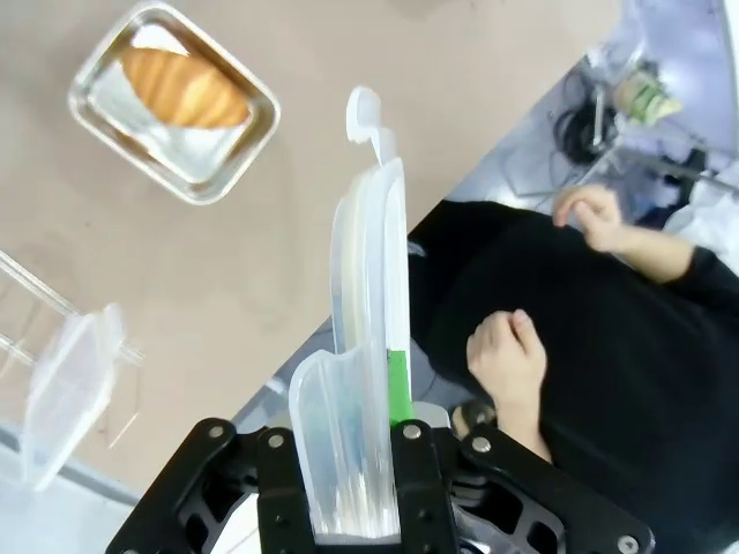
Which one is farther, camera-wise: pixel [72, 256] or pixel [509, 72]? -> Pixel [509, 72].
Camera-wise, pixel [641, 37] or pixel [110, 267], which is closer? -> Pixel [110, 267].
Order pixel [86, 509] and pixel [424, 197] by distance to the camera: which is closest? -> Pixel [424, 197].
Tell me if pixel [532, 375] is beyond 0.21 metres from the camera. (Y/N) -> Y.
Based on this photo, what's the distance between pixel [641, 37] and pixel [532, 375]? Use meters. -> Approximately 2.276 metres.
